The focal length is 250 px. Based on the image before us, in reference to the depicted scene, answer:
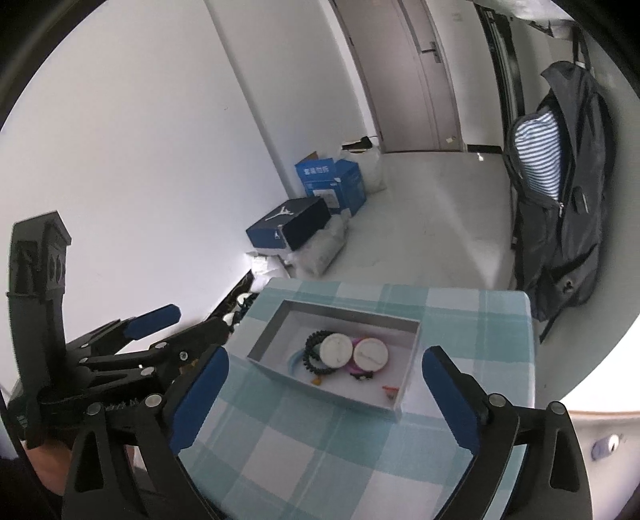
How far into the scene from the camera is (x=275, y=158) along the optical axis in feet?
4.128

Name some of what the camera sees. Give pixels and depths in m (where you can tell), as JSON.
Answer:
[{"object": "grey shallow box", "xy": [367, 389], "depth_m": 0.259}, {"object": "dark bead bracelet", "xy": [312, 352]}, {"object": "small table", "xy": [320, 460], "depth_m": 0.214}, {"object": "dark backpack", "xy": [560, 192]}]

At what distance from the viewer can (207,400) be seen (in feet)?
0.260

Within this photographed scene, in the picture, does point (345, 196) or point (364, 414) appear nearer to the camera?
point (364, 414)

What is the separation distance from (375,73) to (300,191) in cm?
151.0

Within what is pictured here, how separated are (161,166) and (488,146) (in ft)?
7.795

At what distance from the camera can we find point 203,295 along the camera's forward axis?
101.1 cm

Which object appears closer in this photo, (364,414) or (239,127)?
(364,414)

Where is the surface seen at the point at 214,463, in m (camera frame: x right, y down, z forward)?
(-0.147, 0.243, 0.229)

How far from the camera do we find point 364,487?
0.585 feet

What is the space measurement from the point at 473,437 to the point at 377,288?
31.7cm

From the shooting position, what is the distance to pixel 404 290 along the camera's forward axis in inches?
13.75

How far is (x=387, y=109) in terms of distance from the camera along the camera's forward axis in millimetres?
1907

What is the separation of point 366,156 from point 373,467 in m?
1.529

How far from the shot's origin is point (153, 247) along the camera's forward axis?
794 mm

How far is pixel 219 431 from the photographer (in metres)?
0.266

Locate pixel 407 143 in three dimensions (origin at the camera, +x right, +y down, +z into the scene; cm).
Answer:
(78.5, -130.3, 206.2)

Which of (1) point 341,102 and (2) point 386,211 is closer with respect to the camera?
(2) point 386,211
